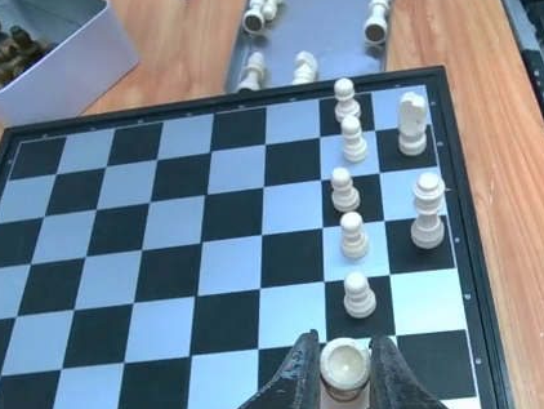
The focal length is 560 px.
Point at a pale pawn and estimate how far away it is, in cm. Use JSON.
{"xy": [349, 125], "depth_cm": 32.3}
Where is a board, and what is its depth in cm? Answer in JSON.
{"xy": [152, 267], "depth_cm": 32.2}
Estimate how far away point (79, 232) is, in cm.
34.1
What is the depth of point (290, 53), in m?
0.432
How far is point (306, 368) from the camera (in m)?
0.116
